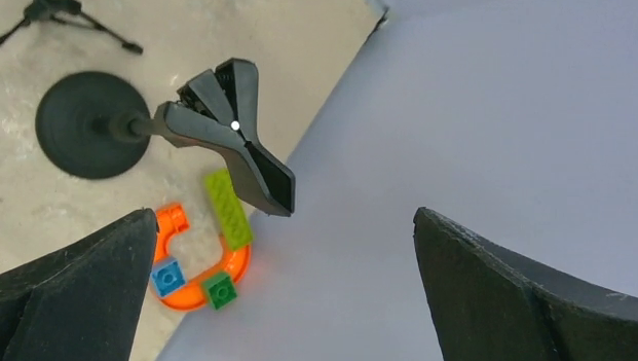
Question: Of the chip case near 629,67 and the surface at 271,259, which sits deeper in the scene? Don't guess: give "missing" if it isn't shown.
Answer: missing

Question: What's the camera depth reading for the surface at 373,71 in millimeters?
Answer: about 641 millimeters

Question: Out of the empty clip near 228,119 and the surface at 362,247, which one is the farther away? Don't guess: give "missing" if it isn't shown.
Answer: the surface at 362,247

